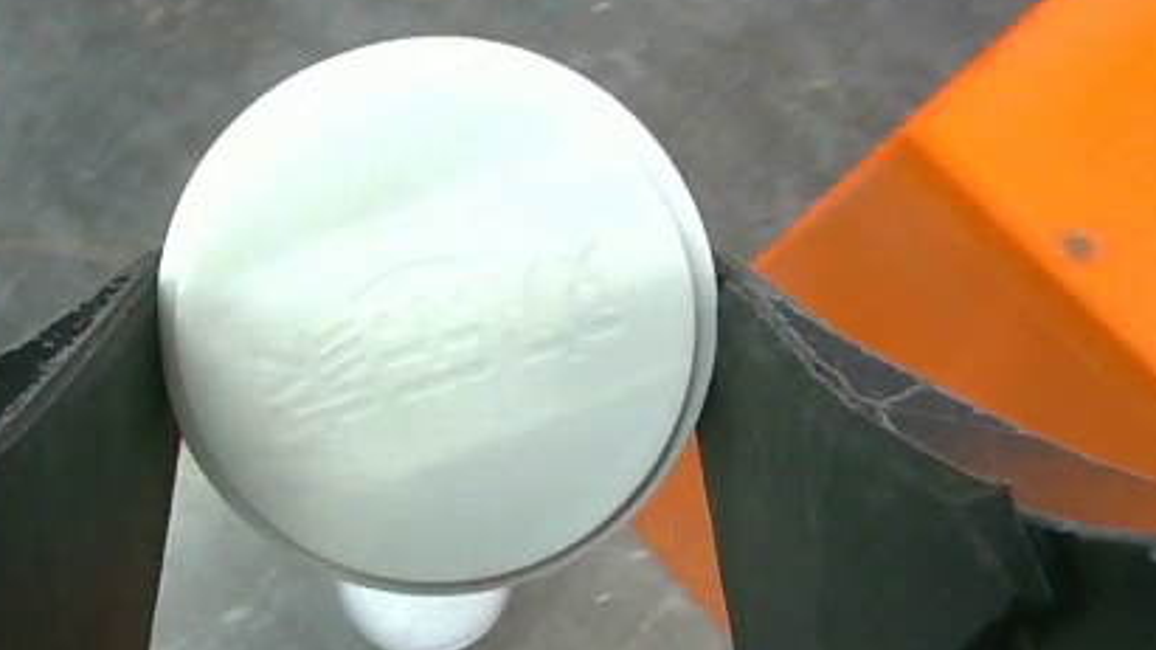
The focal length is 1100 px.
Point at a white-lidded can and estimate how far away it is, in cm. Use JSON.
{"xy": [434, 302], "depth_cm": 13.0}
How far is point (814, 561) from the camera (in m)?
0.096
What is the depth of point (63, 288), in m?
0.536
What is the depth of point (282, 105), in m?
0.133
